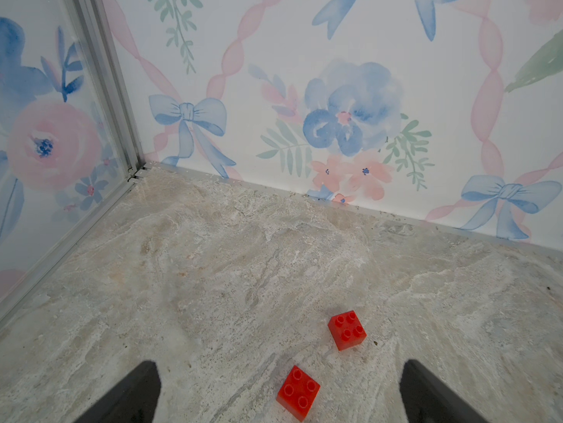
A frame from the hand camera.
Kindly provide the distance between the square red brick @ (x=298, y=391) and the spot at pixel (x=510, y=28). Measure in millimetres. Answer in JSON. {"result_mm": 460}
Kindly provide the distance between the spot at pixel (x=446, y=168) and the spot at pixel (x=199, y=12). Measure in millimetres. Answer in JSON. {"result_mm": 439}
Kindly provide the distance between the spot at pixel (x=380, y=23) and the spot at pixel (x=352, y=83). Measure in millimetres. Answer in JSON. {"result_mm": 72}
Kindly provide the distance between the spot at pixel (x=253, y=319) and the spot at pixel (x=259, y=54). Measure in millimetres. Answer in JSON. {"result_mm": 348}
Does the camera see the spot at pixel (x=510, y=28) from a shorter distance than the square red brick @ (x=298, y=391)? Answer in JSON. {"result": false}
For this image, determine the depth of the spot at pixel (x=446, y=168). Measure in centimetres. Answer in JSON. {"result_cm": 43.4}
